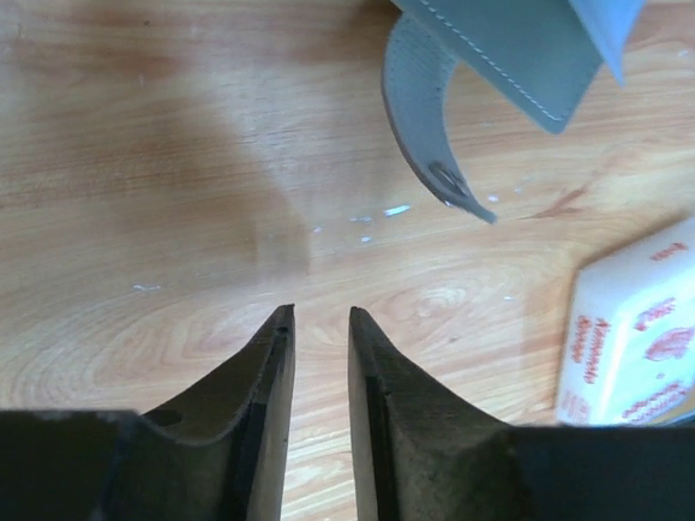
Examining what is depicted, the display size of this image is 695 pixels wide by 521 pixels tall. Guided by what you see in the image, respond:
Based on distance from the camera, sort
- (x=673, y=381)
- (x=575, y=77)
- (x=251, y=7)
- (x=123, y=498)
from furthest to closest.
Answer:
(x=673, y=381) → (x=575, y=77) → (x=251, y=7) → (x=123, y=498)

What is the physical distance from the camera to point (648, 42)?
0.564ft

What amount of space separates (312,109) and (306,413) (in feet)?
0.400

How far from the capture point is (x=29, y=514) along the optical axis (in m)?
0.029

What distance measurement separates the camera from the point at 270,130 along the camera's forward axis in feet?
0.438

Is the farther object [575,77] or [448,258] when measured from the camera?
[448,258]

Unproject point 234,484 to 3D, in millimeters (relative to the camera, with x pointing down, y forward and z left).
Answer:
(23, 53, 12)

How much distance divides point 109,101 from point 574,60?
0.120 metres

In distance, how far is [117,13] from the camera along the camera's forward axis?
0.105m

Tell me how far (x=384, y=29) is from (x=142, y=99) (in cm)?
6.2

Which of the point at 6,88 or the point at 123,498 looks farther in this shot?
the point at 6,88

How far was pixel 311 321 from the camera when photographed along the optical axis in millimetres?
178

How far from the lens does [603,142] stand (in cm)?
19.0

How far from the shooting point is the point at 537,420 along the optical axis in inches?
11.52

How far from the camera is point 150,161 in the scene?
124mm

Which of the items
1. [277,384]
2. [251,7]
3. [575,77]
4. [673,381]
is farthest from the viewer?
[673,381]

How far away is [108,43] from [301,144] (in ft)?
0.172

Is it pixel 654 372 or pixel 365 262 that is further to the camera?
pixel 654 372

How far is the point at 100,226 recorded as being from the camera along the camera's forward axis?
0.128 metres

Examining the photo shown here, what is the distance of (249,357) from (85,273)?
6.1 centimetres

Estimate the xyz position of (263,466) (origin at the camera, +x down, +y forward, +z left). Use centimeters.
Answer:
(2.9, 7.3, 1.2)

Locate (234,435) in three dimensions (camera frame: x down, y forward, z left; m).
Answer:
(0.020, 0.060, 0.013)

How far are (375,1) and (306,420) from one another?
0.153m
